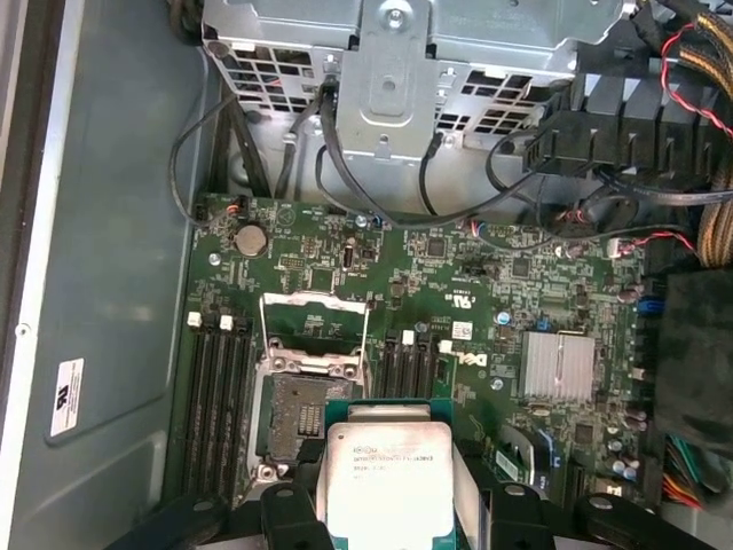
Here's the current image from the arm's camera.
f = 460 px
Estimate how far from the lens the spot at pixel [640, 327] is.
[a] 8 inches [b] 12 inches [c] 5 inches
b

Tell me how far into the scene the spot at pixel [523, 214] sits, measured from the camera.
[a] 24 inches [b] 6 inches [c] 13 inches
c

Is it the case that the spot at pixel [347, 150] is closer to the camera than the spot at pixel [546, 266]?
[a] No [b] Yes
b

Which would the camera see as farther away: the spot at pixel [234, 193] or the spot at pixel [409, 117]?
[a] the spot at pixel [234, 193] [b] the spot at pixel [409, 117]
a

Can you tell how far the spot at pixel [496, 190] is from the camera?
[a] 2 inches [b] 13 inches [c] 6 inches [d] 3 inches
b

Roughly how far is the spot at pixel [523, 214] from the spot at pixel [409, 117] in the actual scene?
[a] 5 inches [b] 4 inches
a

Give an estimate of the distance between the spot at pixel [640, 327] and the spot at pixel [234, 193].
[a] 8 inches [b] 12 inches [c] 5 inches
b

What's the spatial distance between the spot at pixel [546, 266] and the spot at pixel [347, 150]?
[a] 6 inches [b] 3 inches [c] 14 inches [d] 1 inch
a

